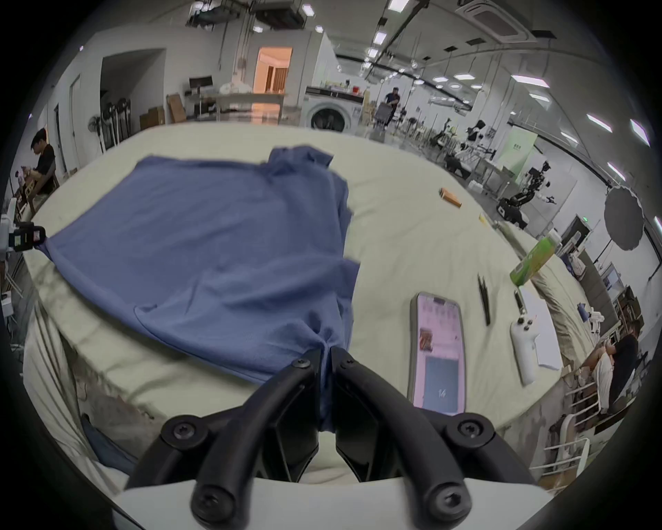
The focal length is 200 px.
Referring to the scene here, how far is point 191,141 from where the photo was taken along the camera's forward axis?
53.5 cm

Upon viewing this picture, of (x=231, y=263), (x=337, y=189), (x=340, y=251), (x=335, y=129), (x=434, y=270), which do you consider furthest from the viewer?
(x=335, y=129)

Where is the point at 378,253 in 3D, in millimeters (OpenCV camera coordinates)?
(74, -18, 301)

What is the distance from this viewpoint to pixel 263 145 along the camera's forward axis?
54.6cm

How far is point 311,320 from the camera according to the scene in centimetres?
14.2

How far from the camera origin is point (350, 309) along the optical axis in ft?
0.503

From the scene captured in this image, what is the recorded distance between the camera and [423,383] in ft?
0.564

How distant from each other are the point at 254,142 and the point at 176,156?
0.901ft

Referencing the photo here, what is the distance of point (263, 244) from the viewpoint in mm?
261

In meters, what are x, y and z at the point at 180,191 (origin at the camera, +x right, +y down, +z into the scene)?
(-0.315, -0.155, 0.312)

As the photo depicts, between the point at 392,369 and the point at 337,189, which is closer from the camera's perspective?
the point at 392,369

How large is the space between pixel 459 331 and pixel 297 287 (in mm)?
225

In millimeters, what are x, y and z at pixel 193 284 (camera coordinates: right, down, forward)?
(-165, 23, 198)

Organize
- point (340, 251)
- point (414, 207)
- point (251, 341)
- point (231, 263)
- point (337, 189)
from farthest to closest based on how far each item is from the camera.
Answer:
point (414, 207) > point (337, 189) > point (340, 251) > point (231, 263) > point (251, 341)

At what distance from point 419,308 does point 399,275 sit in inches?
2.51

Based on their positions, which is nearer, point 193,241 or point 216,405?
point 216,405

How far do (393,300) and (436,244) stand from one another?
19.0 centimetres

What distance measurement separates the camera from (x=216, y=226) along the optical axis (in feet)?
0.878

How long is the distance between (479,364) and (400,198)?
39.9cm

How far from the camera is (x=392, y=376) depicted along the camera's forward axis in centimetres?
18.2

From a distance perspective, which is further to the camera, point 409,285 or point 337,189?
point 337,189

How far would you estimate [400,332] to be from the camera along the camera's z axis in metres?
0.219

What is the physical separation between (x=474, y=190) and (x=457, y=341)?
172.89 inches
